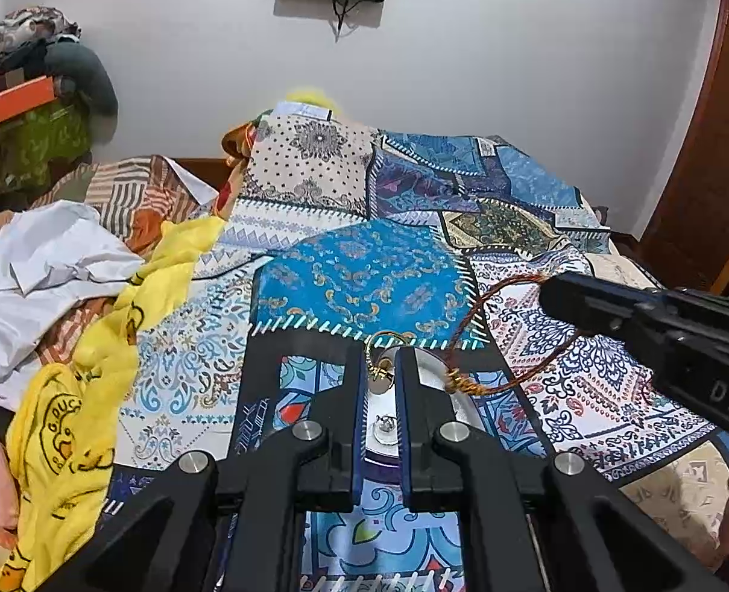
Please determine how far apart the surface at x=478, y=123 and the surface at x=334, y=348 are.
1. 873 millimetres
2. 1505 millimetres
2. 1505 millimetres
Which is nearer to the camera, would you say: the surface at x=365, y=157 or the surface at x=400, y=43?
1. the surface at x=365, y=157
2. the surface at x=400, y=43
1. the surface at x=365, y=157
the depth at the surface at x=478, y=123?
1. 1456 millimetres
2. 6508 millimetres
3. 3078 millimetres
1. 1456 millimetres
Quick sanity check: the surface at x=334, y=348 more than 100 millimetres out from the camera?
1. Yes
2. No
1. Yes
Of the surface at x=420, y=516 and the surface at x=600, y=113, which one is farther from the camera?
1. the surface at x=420, y=516
2. the surface at x=600, y=113
2. the surface at x=600, y=113
What distance separates the surface at x=172, y=160 from the camera?
1. 849 millimetres
2. 456 millimetres
3. 1581 millimetres
4. 2944 millimetres
1. 849 millimetres
